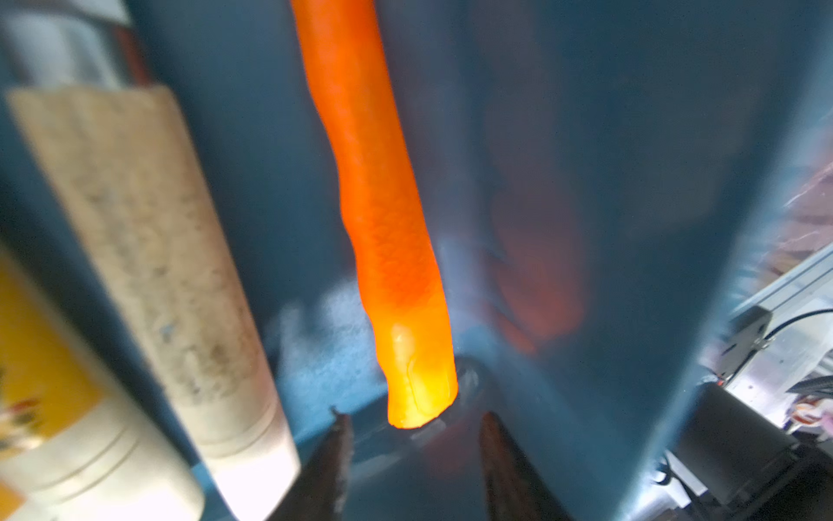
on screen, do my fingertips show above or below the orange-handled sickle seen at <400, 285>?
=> Below
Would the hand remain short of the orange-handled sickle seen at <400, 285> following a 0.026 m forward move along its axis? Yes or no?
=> No
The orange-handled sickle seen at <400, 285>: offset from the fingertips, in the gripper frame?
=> 0.005 m to the left, then 0.042 m up, then 0.013 m forward
